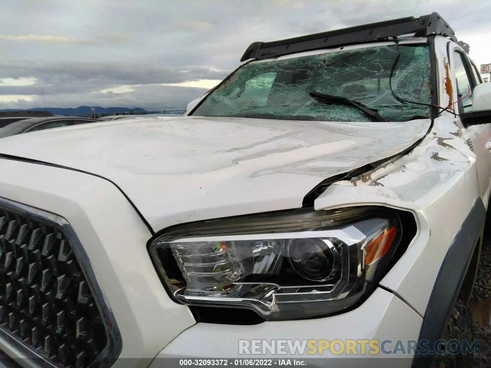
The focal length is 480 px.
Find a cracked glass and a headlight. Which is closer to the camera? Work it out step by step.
Cracked glass: at (331, 80), depth ≈ 226.3 cm
Headlight: at (279, 260), depth ≈ 117.4 cm
Comparison: 117.4 < 226.3
Closer: headlight
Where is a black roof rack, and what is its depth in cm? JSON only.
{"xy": [354, 36], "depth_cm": 237.4}
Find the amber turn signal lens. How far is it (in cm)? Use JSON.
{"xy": [379, 245], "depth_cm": 117.4}
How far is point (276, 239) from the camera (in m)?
1.155
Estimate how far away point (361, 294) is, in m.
1.139
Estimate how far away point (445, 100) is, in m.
2.009
